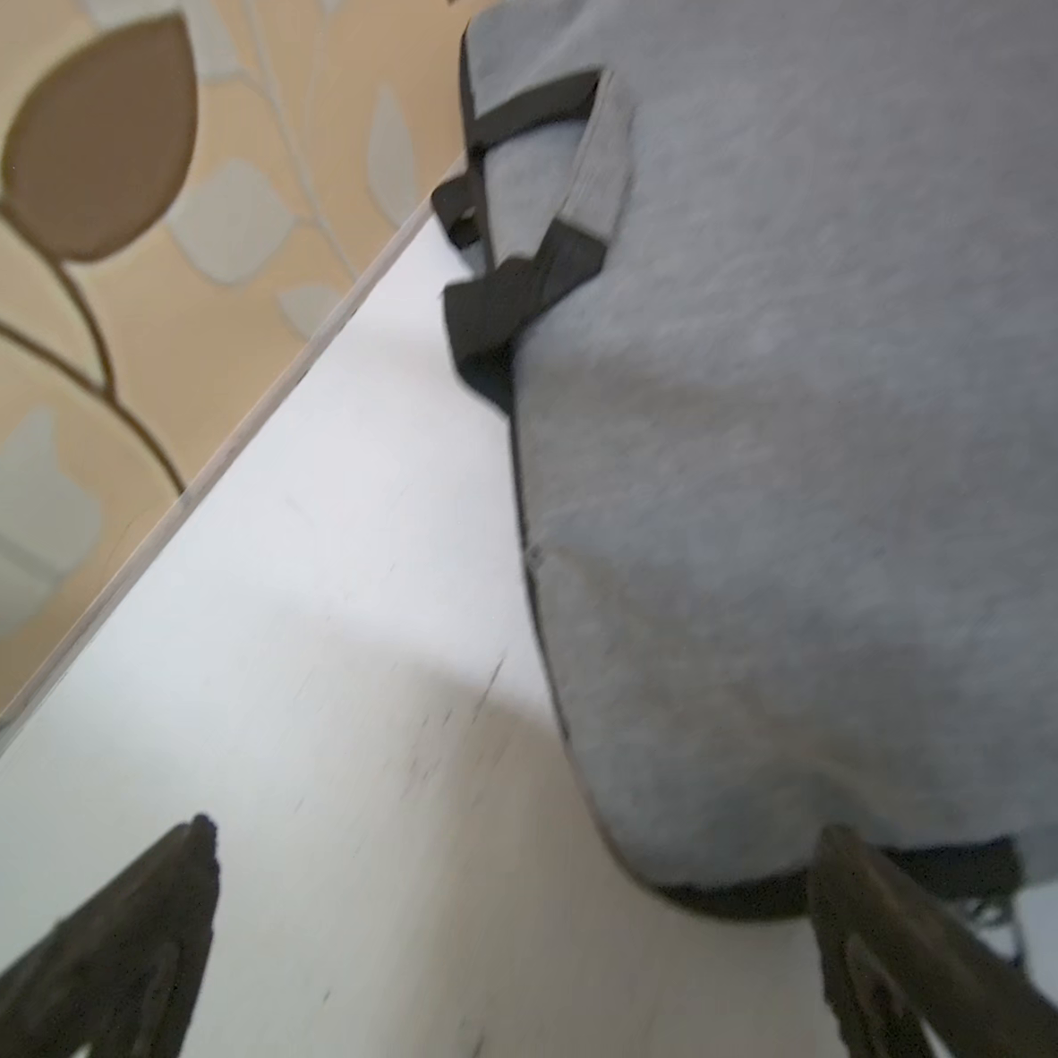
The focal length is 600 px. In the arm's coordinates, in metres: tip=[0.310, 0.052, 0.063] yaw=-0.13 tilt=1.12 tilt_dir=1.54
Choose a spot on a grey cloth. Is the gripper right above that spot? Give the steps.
Grey cloth: at (947, 396)
Spot straight below the gripper: (563, 902)
Gap right in the picture ≈ 0.101 m
Gap up in the picture ≈ 0.087 m
Picture right, in the arm's axes = (cos(yaw), sin(yaw)) = (cos(-0.13), sin(-0.13)) = (0.992, -0.130)
Picture up, in the arm's axes = (-sin(yaw), cos(yaw)) = (0.130, 0.992)
Move = gap right × picture right + gap up × picture up = 0.101 × (0.992, -0.130) + 0.087 × (0.130, 0.992) = (0.112, 0.073) m
New position = tip + move = (0.310, 0.052) + (0.112, 0.073) = (0.422, 0.125) m
Distance to move = √(0.112² + 0.073²) = 0.134 m
Lined up (within 0.02 m)? 0.134 ≥ 0.02, so no
